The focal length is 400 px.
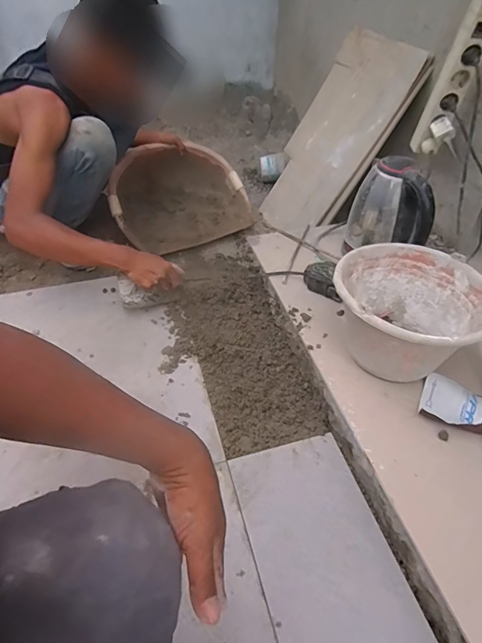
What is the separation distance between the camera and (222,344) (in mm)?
886

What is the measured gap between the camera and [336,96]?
1199mm

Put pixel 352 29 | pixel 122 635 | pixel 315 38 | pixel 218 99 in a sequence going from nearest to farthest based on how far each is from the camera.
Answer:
pixel 122 635 < pixel 352 29 < pixel 315 38 < pixel 218 99

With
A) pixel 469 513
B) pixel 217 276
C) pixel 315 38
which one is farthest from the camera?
pixel 315 38

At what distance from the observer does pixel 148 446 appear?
1.118 ft

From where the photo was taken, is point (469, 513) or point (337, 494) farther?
point (337, 494)

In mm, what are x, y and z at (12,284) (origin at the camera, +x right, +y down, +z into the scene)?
(-639, -104, 1127)

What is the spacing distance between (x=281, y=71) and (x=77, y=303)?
1309 mm

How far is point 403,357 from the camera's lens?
61.3 centimetres

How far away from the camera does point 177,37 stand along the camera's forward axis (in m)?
1.694

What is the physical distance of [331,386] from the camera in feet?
2.286

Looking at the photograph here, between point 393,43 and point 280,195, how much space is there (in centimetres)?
49.8

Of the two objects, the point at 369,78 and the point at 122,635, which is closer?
the point at 122,635

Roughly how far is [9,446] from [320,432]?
553 millimetres

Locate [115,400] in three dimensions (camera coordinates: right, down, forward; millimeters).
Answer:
(-102, 65, 328)

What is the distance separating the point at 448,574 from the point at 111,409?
527 mm

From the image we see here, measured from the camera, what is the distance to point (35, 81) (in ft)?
2.906

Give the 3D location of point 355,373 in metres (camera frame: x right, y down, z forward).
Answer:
(0.204, 0.093, 0.720)

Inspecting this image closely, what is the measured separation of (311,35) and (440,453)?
143.2cm

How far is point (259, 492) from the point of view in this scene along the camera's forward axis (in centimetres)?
66.0

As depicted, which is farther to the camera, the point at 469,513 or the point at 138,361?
the point at 138,361

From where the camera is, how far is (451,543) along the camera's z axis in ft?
1.851

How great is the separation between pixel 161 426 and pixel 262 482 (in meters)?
0.385
